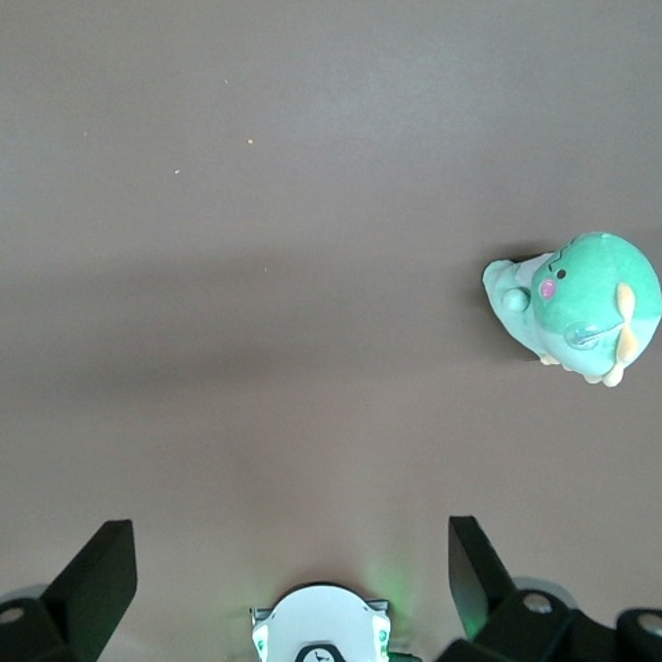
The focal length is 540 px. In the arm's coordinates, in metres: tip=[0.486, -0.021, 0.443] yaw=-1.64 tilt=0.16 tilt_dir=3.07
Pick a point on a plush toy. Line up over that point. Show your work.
Plush toy: pixel (582, 304)
Going straight down, the gripper lands at: (313, 275)
Offset right in the picture ≈ 0.221 m
Offset up in the picture ≈ 0.003 m
Picture right, in the arm's axes = (cos(yaw), sin(yaw)) = (cos(-1.64), sin(-1.64)) = (-0.069, -0.998)
Picture up, in the arm's axes = (-sin(yaw), cos(yaw)) = (0.998, -0.069)
Move = offset right × picture right + offset up × picture up = 0.221 × (-0.069, -0.998) + 0.003 × (0.998, -0.069) = (-0.012, -0.221) m
New position = tip + move = (0.486, -0.021) + (-0.012, -0.221) = (0.474, -0.242) m
Length of the move = √((-0.012)² + (-0.221)²) = 0.221 m
Lined up to begin with (within 0.02 m)? 0.221 ≥ 0.02, so no
